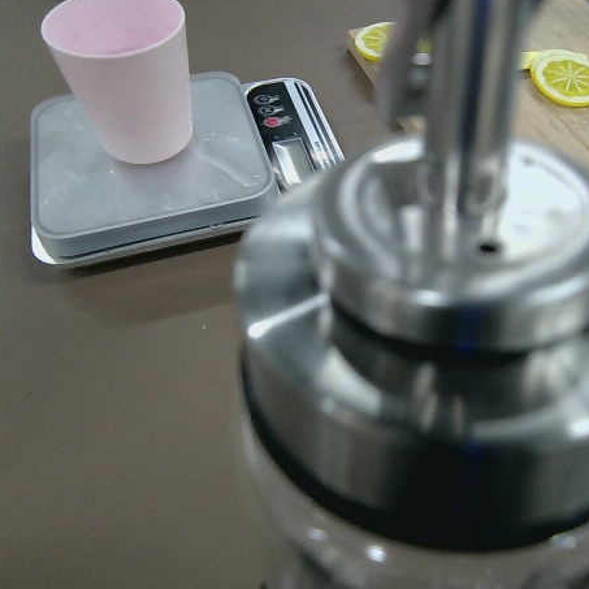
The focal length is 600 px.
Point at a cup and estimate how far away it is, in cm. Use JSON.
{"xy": [115, 39], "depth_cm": 37.5}
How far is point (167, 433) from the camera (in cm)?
31.4
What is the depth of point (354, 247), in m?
0.155
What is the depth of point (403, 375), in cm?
15.1
